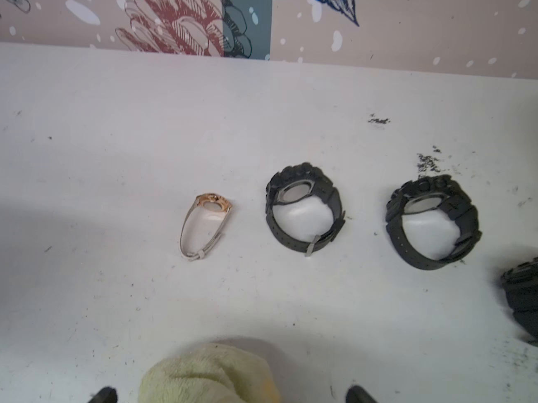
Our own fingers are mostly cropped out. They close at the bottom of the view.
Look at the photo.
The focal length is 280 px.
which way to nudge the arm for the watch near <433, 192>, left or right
right
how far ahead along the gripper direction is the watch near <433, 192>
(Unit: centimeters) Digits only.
18.3
